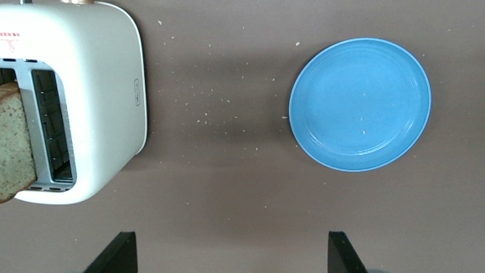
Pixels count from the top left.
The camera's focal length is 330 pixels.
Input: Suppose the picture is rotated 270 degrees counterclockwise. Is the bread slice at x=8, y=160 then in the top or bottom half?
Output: Top
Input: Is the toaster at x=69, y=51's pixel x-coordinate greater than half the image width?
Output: No
